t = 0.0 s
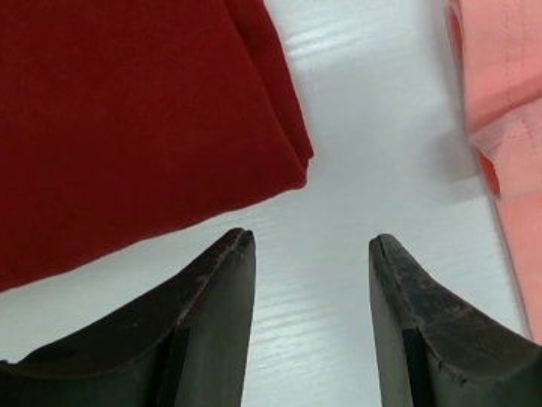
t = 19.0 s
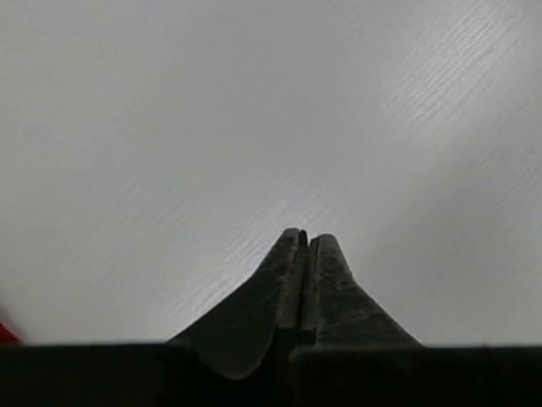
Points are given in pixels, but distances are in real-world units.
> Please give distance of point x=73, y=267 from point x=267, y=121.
Straight line: 13.5 cm.
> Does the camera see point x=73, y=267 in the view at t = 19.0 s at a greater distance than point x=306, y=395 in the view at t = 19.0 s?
yes
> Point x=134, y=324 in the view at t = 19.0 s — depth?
It's roughly 33.5 cm from the lens.
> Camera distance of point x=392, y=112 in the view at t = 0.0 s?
I'd say 22.7 cm.
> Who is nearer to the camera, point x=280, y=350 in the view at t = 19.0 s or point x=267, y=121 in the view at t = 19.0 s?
Point x=280, y=350 in the view at t = 19.0 s.
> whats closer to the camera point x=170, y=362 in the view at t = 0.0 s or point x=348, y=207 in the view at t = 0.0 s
It looks like point x=170, y=362 in the view at t = 0.0 s is nearer.
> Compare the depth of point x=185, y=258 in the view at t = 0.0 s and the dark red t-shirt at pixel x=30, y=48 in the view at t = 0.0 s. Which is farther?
That would be point x=185, y=258 in the view at t = 0.0 s.
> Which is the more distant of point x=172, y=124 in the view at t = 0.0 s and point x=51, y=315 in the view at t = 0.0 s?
It's point x=51, y=315 in the view at t = 0.0 s.
